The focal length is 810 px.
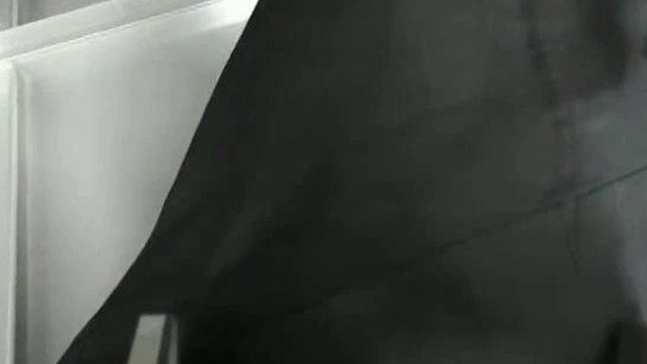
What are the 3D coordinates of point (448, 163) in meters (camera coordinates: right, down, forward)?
(0.023, -0.003, 0.154)

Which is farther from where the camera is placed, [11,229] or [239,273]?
[11,229]

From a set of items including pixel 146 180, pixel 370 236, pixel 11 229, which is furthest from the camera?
pixel 146 180

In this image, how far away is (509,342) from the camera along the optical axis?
0.484 feet

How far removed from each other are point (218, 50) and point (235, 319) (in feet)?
1.096

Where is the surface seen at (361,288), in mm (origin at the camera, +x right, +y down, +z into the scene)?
(7, 20, 150)

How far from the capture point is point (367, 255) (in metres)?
0.152

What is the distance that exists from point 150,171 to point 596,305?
0.900ft

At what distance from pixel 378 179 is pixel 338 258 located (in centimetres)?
1.7

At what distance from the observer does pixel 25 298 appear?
306 mm

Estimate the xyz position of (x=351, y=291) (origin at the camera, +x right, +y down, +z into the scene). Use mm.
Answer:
(5, 21, 150)

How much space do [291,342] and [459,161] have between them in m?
0.046

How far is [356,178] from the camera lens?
15.7 centimetres

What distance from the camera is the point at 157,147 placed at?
1.323 ft

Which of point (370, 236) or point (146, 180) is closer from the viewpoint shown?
point (370, 236)

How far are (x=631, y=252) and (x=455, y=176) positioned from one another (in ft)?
0.111

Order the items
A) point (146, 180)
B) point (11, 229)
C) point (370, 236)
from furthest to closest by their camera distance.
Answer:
point (146, 180) → point (11, 229) → point (370, 236)

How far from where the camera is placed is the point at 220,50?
0.470 metres

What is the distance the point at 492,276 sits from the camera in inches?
5.86

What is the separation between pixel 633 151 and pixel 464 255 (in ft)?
0.117

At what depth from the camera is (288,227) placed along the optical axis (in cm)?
15.8

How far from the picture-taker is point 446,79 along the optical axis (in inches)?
6.23
